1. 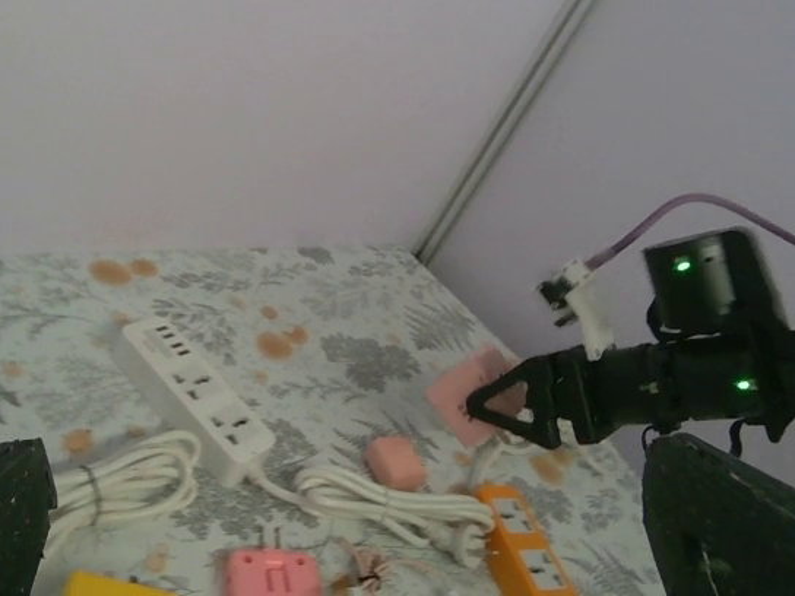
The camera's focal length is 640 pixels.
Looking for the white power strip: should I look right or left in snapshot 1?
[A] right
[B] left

B

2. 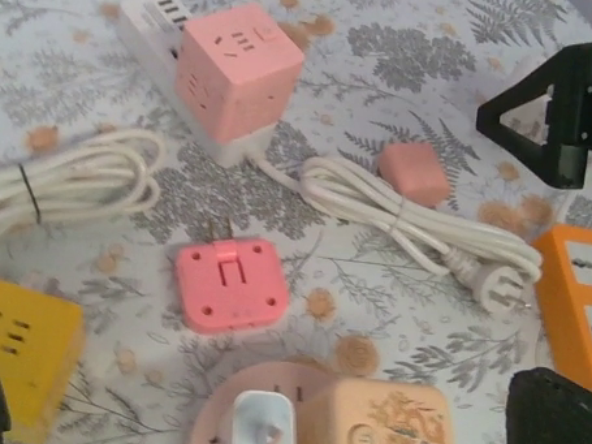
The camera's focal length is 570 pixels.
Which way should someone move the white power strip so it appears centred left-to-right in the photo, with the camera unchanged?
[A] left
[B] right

B

